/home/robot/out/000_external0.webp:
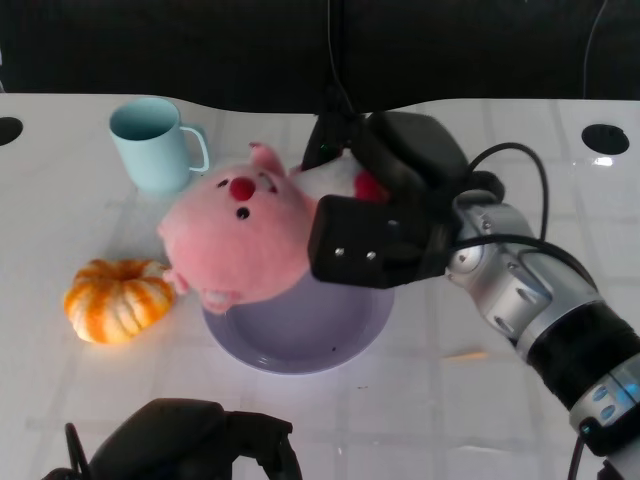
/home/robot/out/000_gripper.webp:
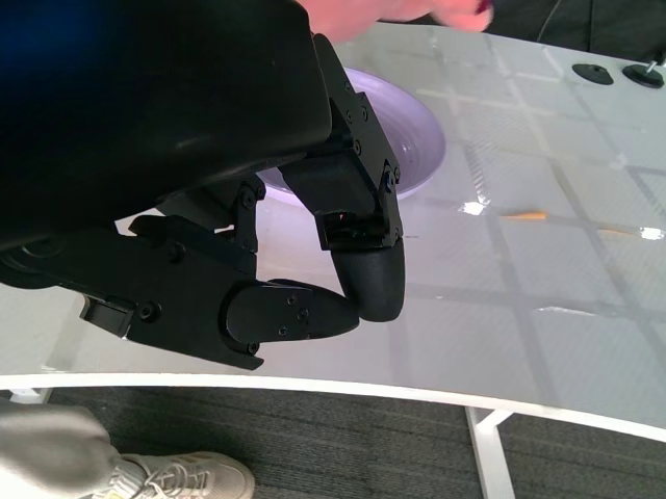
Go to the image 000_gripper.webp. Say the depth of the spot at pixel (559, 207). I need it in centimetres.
35.8 cm

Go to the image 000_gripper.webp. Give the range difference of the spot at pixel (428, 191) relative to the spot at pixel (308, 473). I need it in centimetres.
-49.8 cm

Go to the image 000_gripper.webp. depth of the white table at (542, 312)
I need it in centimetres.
27.7 cm

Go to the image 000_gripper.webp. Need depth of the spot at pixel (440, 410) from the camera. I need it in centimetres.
97.0 cm

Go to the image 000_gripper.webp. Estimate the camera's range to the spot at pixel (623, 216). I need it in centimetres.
36.7 cm

